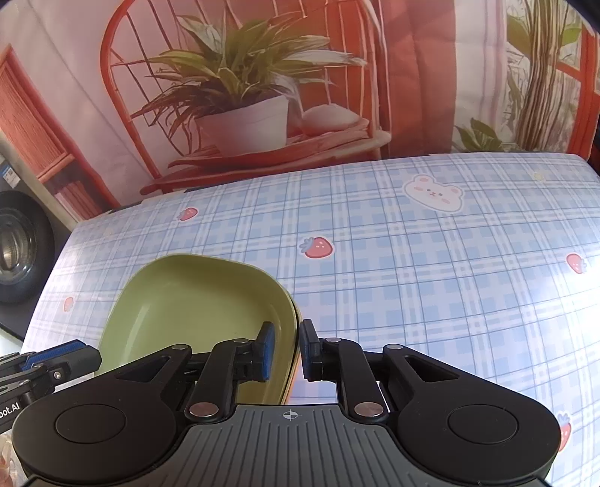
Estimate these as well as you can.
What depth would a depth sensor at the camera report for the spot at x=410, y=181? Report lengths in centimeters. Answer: about 28.5 centimetres
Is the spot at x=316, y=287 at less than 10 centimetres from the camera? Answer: no
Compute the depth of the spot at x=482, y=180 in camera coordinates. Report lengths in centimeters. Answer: about 25.7 centimetres
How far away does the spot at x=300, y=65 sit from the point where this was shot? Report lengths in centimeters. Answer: about 31.5 centimetres
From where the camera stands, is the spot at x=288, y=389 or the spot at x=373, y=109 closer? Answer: the spot at x=288, y=389
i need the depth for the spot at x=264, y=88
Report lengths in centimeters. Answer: about 34.3 centimetres
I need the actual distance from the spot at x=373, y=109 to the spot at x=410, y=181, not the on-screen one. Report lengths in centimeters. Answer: about 17.0 centimetres
